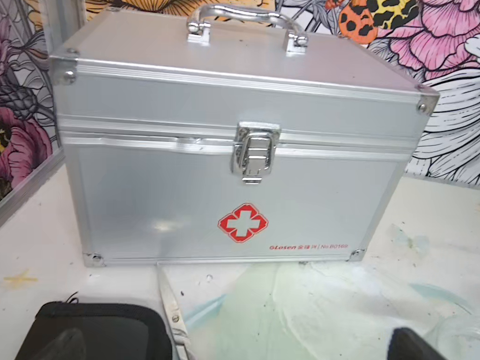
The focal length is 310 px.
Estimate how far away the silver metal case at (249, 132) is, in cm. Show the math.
Physical size ≈ 24.0 cm
Edge pixels: (61, 137), (422, 129)
Size in the image = √((422 − 61)² + (137 − 129)²) = 361 px
Distance = focal length × physical size ÷ size in the image = 310 × 24.0 ÷ 361 = 20.6 cm
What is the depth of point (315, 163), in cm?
22.4
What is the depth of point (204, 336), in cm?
22.0
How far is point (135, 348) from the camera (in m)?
0.184
